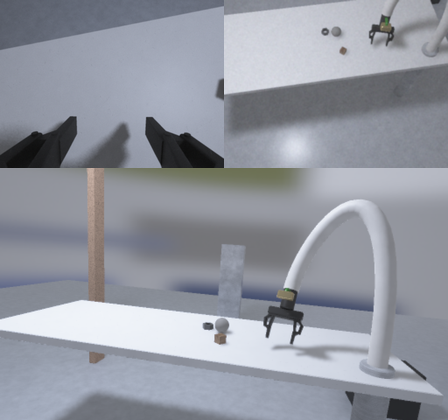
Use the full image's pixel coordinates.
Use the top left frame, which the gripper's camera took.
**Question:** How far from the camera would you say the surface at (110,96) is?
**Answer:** Approximately 17.6 cm.

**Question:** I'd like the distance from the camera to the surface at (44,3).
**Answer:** Approximately 100.4 cm.

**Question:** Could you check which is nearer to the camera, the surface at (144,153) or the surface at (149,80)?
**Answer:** The surface at (144,153).

